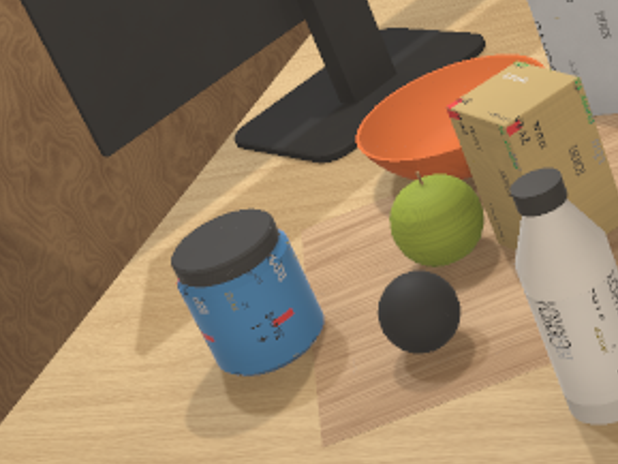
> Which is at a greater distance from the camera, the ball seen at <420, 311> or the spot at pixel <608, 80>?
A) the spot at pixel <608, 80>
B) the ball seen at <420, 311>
A
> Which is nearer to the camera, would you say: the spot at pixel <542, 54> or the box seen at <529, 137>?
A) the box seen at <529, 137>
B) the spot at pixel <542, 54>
A
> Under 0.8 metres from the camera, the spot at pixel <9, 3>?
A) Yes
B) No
B
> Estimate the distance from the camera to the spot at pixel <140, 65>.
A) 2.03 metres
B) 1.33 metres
B
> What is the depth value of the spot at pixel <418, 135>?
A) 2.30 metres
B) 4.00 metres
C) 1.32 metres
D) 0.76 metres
C
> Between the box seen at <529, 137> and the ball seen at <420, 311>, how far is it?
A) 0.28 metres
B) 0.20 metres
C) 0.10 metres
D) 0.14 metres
D
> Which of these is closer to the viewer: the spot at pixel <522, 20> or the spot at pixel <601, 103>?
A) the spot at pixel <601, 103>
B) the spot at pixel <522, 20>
A
